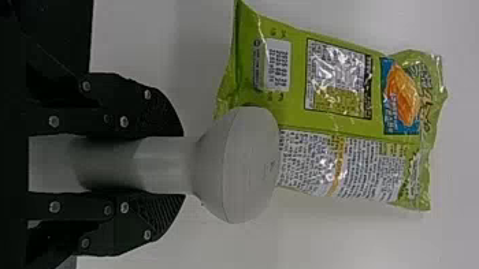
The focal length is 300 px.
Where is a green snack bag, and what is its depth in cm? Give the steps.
Position in the image: (353, 98)
Edge pixels: (315, 193), (344, 42)
Size in the image = √((344 − 315)² + (193 − 42)²) = 154 px
Actual size ≈ 13.1 cm
Distance from the camera = focal length × actual size ÷ size in the image = 300 × 13.1 ÷ 154 = 25.5 cm
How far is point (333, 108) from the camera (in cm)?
24.1
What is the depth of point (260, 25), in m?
0.227
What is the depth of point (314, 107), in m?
0.235
